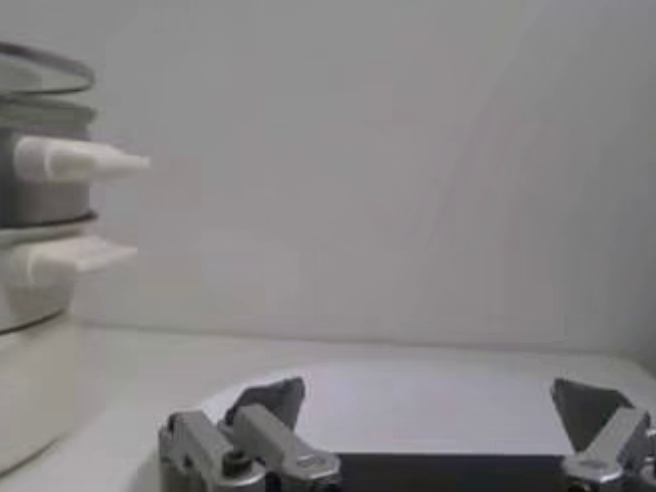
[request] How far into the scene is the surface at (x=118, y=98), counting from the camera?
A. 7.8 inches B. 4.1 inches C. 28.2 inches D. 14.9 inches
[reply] C
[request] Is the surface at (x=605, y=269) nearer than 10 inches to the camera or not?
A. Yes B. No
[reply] B
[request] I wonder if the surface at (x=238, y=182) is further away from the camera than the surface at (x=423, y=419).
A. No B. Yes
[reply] B
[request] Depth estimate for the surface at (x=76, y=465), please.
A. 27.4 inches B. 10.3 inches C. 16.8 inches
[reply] C
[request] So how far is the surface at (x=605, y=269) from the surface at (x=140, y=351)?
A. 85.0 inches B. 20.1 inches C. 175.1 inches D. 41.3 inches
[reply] B
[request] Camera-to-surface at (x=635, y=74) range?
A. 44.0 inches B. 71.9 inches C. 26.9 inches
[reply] C
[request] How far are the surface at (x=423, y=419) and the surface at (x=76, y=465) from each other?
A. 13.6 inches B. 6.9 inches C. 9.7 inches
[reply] C
